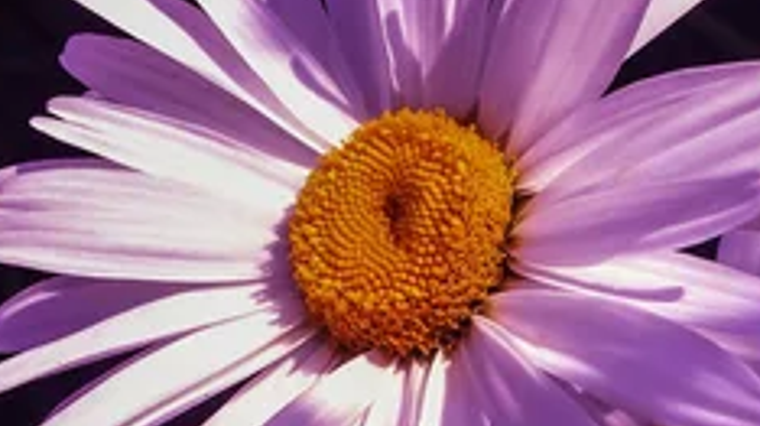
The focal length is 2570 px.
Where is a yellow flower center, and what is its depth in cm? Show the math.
Pixel: (404, 232)
Endpoints: (345, 346), (456, 121)
Size in the image = √((456 - 345)² + (346 - 121)²) = 251 px
Physical size ≈ 2.1 cm
Depth = focal length · physical size / size in the image = 2570 · 2.1 / 251 = 21.5 cm
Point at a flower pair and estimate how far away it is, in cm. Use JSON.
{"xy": [560, 356], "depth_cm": 20.2}
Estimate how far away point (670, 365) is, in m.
0.192
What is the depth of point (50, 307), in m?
0.223
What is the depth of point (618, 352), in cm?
19.7
